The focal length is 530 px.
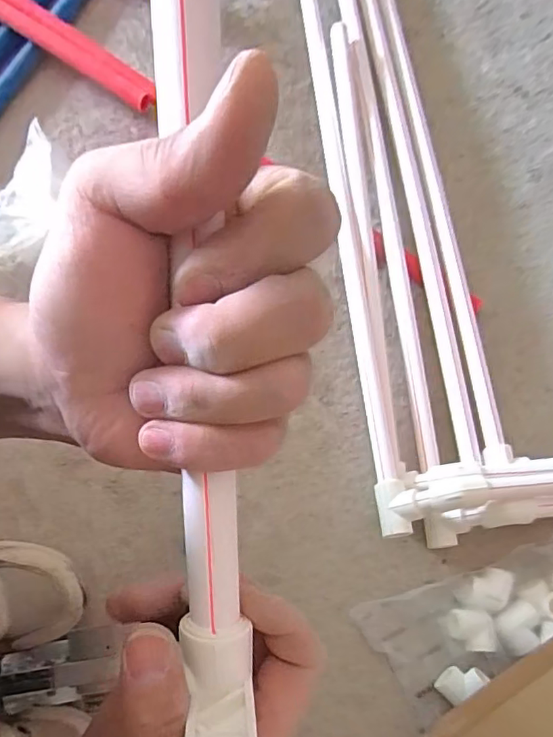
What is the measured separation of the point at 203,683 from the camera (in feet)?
0.587

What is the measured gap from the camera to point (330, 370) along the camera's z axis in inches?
24.90

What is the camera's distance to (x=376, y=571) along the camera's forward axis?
525 mm

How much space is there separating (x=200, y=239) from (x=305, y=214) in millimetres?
32

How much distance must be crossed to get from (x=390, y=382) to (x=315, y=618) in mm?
287

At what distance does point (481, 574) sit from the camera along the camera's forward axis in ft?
1.676

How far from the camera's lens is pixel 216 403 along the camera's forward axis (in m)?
0.169

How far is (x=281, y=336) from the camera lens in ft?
0.541

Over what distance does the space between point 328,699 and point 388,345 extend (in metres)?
0.404

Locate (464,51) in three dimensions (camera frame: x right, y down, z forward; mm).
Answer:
(235, -375, 855)

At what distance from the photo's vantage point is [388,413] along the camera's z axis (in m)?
0.616

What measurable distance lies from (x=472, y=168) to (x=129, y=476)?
56.8 centimetres

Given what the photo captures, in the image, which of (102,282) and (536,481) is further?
(536,481)

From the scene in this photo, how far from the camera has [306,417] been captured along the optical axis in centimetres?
59.8

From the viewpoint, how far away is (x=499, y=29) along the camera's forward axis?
2.868 feet

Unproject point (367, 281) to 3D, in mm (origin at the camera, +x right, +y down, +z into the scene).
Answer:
(101, -82, 689)

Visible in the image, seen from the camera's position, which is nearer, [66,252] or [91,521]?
[66,252]

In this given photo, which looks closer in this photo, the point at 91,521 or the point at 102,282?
the point at 102,282

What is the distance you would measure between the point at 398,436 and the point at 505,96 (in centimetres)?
49.0

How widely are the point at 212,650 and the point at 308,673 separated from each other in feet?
0.154

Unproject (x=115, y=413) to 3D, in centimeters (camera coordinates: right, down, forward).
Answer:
(-5.8, 1.9, 18.7)
